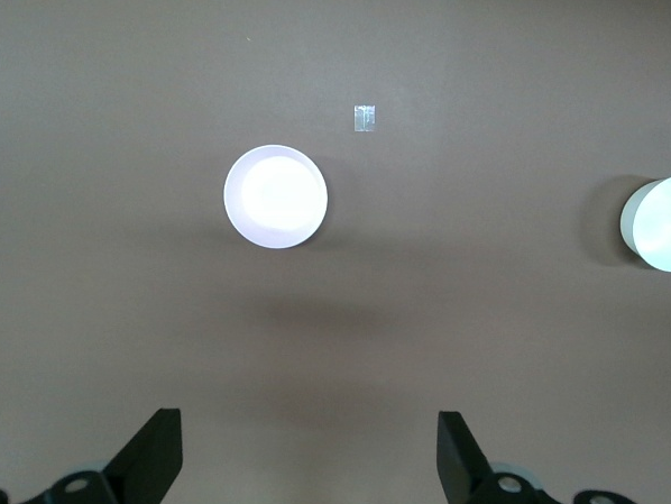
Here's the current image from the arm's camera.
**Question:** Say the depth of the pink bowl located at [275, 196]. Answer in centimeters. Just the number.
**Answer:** 53.7

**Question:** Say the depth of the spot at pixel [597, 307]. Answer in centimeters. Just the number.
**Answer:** 57.3

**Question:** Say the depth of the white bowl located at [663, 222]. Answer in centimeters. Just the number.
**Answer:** 52.4

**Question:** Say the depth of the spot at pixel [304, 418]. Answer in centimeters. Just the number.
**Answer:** 61.2

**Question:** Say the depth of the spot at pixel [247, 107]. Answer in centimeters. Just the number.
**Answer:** 52.1

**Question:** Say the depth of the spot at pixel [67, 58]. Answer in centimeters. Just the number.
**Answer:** 50.9

